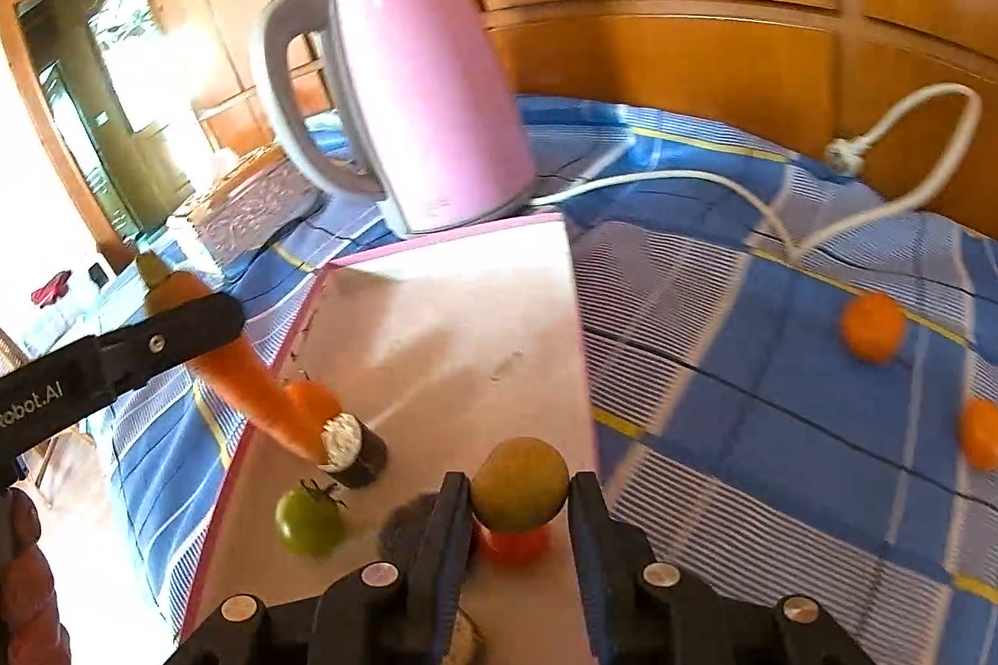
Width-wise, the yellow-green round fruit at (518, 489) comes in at 2.3 cm.
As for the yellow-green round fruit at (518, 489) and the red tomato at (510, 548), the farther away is the red tomato.
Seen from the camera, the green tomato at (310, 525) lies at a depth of 18.8 cm.
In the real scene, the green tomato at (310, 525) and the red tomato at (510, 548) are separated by 9.3 cm, point to point.
